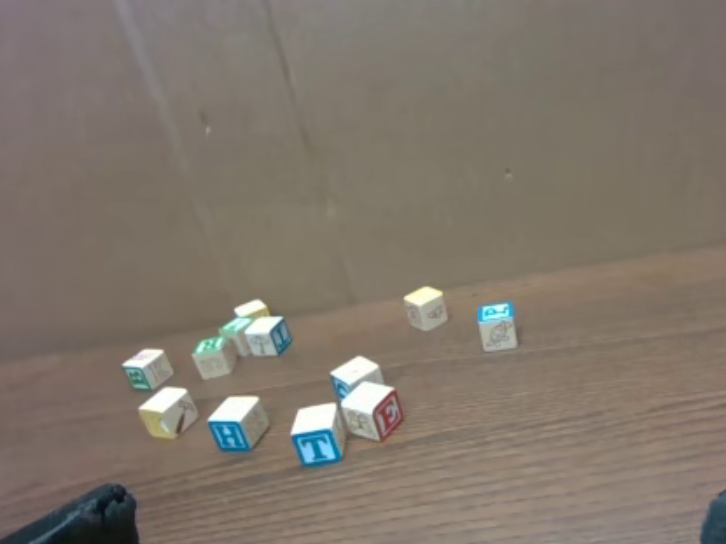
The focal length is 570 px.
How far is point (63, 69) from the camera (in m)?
0.566
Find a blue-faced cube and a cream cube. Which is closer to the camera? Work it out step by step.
Blue-faced cube: at (238, 420), depth ~ 42.6 cm
Cream cube: at (425, 306), depth ~ 54.9 cm
Comparison: 42.6 < 54.9
Closer: blue-faced cube
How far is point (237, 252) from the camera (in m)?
0.645
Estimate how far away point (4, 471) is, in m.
0.488
